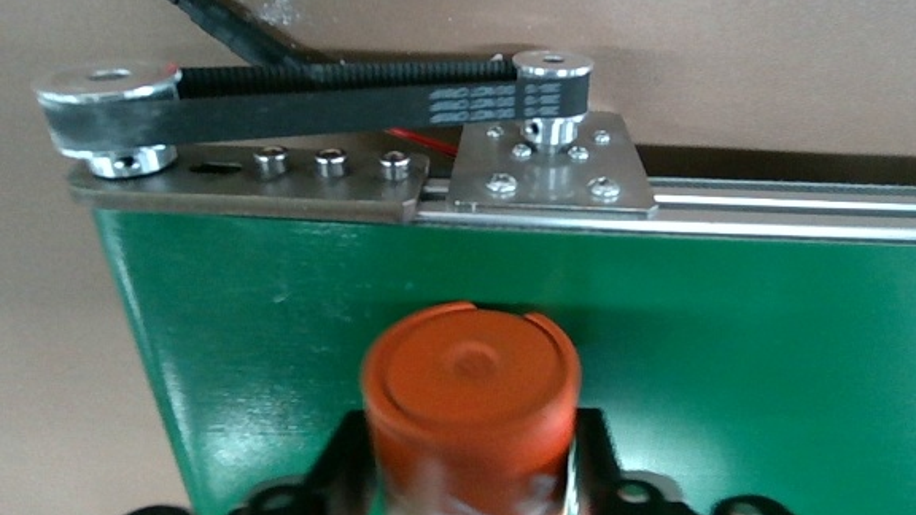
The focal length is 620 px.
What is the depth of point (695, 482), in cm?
18.1
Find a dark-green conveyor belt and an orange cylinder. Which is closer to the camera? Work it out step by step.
Dark-green conveyor belt: at (764, 363), depth ≈ 16.0 cm
Orange cylinder: at (473, 431), depth ≈ 11.1 cm
Depths: 11.1 < 16.0
Closer to the camera: orange cylinder
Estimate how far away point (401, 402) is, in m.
0.117
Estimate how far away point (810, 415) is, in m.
0.169
